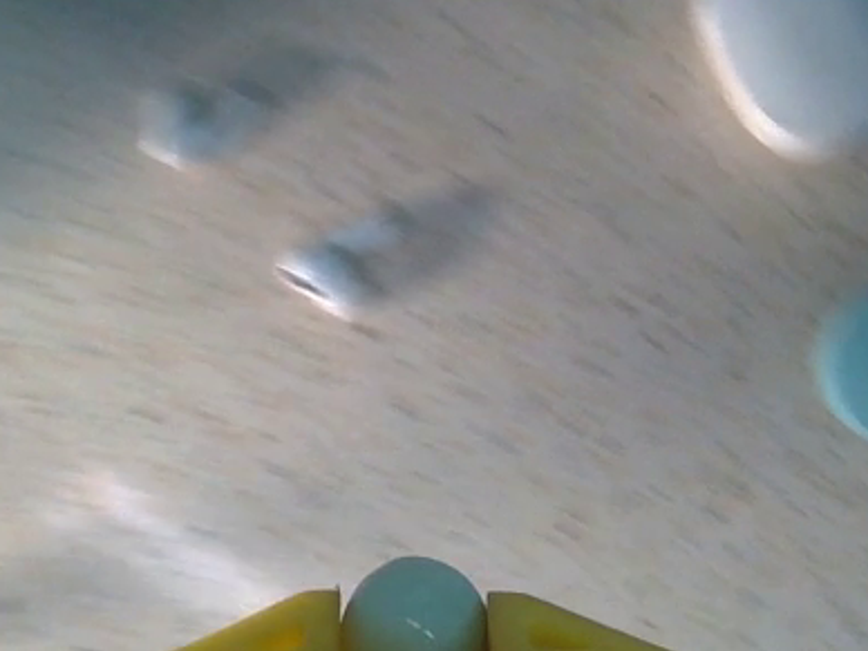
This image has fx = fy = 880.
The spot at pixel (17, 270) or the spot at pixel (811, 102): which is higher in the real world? the spot at pixel (811, 102)
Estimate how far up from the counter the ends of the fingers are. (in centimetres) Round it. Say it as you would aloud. fourteen centimetres
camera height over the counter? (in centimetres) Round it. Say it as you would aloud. twenty-four centimetres
